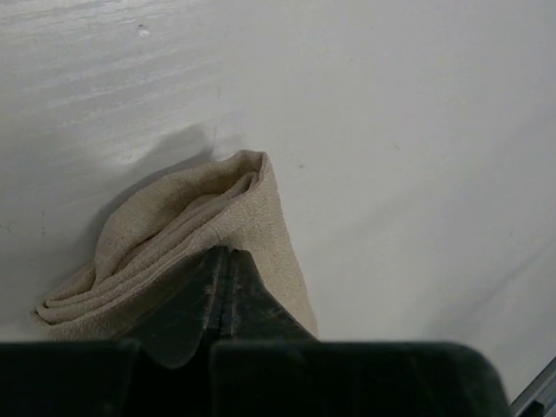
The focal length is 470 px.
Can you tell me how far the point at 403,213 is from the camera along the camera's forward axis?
25.2 cm

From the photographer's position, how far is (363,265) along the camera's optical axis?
243mm

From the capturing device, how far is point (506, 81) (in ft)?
0.908

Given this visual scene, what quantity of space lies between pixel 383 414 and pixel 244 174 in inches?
5.08

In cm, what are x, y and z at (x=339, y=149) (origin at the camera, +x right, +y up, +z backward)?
(2.6, 2.5, -20.3)

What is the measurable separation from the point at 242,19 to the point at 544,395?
0.610 meters

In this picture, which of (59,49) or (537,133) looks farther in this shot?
(537,133)

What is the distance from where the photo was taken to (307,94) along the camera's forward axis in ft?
0.592

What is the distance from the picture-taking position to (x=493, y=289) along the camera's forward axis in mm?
368

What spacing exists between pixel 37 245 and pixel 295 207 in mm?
102

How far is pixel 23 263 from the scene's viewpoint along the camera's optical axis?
0.427ft

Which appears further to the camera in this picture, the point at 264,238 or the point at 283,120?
the point at 283,120

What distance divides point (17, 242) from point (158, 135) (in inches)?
2.05

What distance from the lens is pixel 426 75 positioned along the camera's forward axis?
225mm

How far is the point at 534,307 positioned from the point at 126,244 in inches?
16.88

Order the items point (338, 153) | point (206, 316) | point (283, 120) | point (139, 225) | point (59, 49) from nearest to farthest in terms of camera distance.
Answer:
1. point (206, 316)
2. point (59, 49)
3. point (139, 225)
4. point (283, 120)
5. point (338, 153)

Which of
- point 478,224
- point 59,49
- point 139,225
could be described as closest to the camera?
point 59,49

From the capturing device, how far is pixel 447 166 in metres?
0.265

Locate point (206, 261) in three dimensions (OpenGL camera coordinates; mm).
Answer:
(-20, -14, -126)

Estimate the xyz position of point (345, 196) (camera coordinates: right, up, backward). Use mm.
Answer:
(31, 6, -216)

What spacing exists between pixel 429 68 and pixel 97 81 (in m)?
0.160

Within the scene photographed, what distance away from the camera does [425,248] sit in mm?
279

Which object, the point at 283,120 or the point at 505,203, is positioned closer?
the point at 283,120
